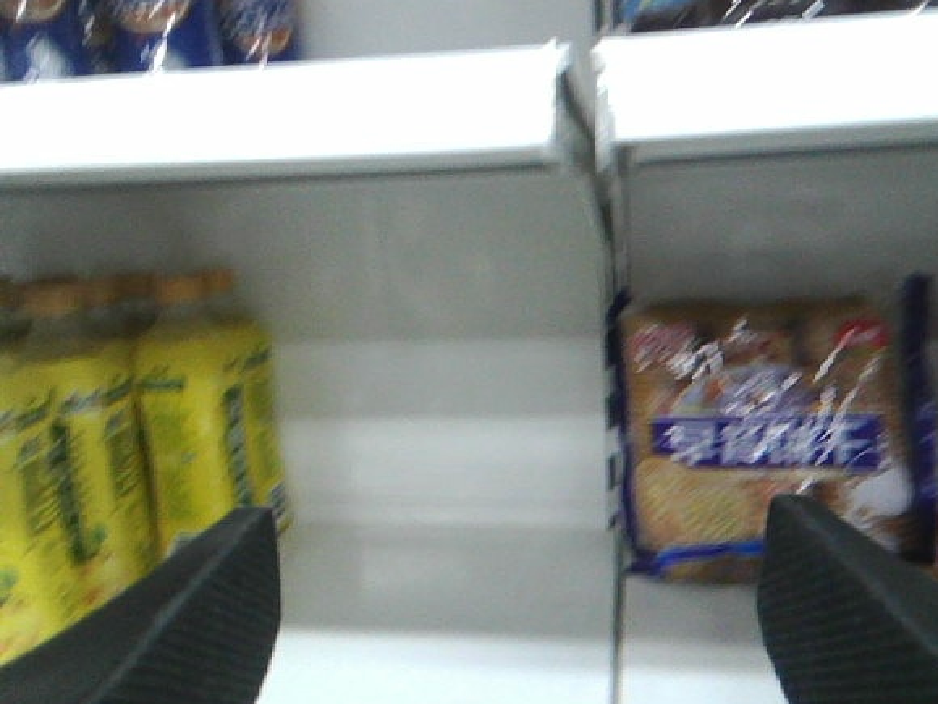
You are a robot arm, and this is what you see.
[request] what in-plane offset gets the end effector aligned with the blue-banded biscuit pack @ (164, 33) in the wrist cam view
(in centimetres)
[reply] 19.4cm left, then 7.9cm up
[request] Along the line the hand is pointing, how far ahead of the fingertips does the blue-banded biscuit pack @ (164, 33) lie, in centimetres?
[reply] 39.1cm
